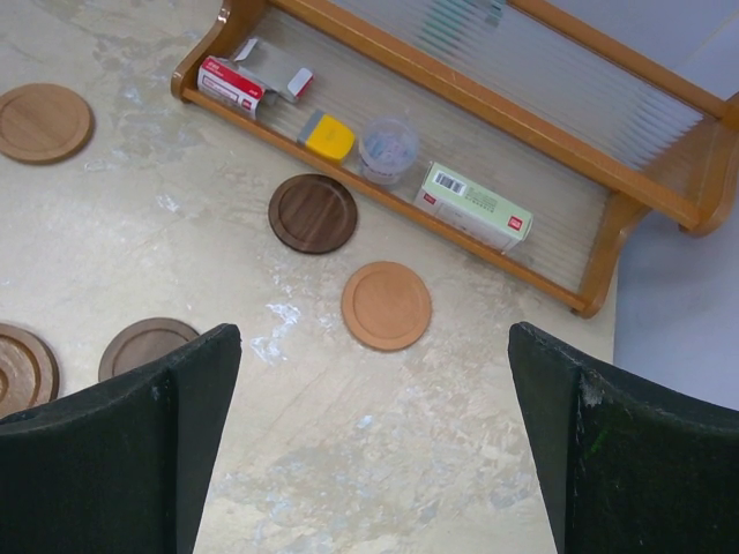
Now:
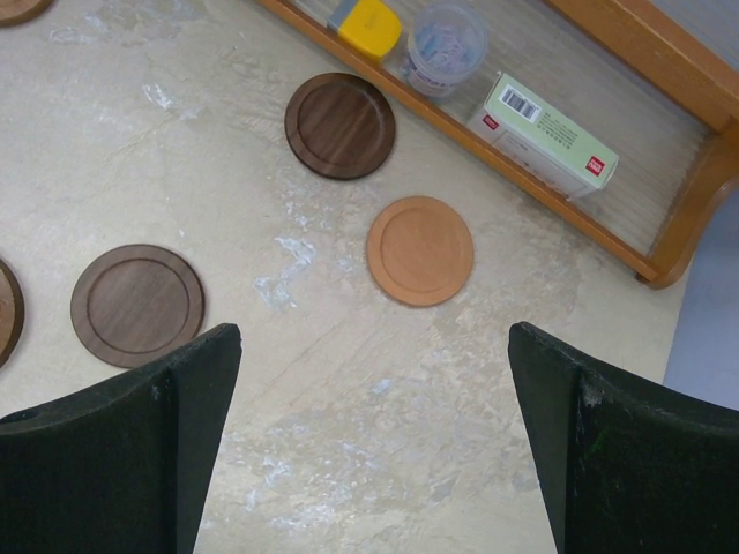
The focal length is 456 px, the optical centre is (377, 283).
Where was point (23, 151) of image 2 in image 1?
[62, 253]
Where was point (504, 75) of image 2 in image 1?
[434, 163]
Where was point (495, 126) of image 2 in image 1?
[434, 201]
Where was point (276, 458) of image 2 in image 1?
[277, 494]
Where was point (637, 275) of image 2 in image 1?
[572, 309]
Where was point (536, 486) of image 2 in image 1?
[513, 501]
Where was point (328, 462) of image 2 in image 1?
[324, 494]
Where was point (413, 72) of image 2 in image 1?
[366, 168]
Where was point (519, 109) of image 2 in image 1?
[449, 186]
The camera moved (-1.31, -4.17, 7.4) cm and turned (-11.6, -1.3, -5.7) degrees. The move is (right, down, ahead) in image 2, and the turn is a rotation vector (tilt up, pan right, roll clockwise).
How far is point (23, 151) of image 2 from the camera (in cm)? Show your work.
In image 1: (62, 253)
Lens distortion: small
With the camera's turn undone = (62, 253) rotated by (11.6, 1.3, 5.7) degrees = (74, 127)
Shift in x = 74 − 23 = 51 px
Pixels from centre = 74 − 377 = -303 px
Depth = (focal length × move right − pixels from centre × move ahead) ÷ shift = (456 × (-1.31) − (-303) × 7.4) ÷ 51 = (-597.36 − (-2242.2)) ÷ 51 = 1644.84 ÷ 51 = 32.3 cm
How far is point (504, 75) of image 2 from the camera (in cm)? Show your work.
In image 1: (434, 163)
Lens distortion: small
With the camera's turn undone = (434, 163) rotated by (11.6, 1.3, 5.7) degrees = (467, 64)
Shift in x = 467 − 504 = -37 px
Pixels from centre = 467 − 377 = 90 px
Depth = (focal length × move right − pixels from centre × move ahead) ÷ shift = (456 × (-1.31) − 90 × 7.4) ÷ (-37) = (-597.36 − 666) ÷ (-37) = -1263.36 ÷ (-37) = 34.1 cm
